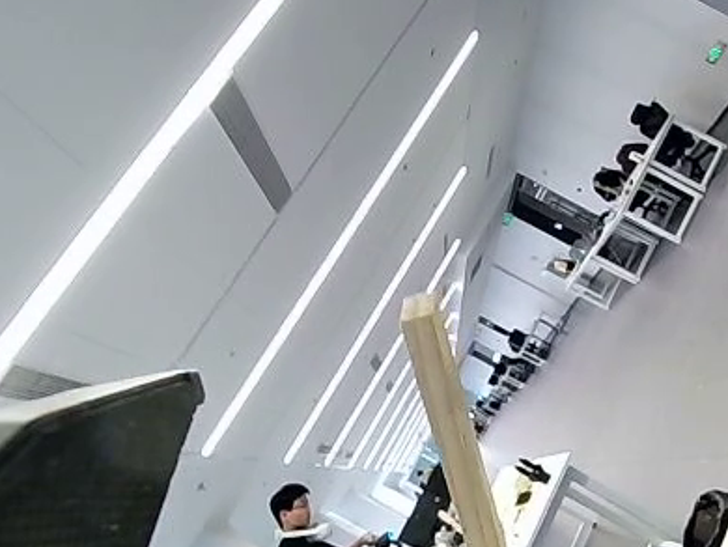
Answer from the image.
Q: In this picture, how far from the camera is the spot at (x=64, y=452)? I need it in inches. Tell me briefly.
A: In camera coordinates, the spot at (x=64, y=452) has a depth of 2.8 inches.
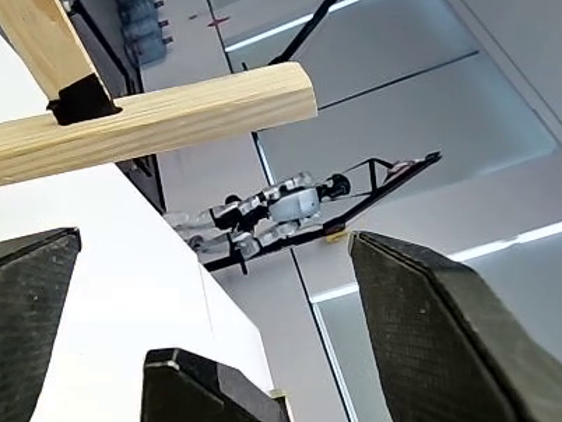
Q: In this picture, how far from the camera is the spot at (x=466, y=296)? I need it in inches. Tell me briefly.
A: In camera coordinates, the spot at (x=466, y=296) has a depth of 2.7 inches.
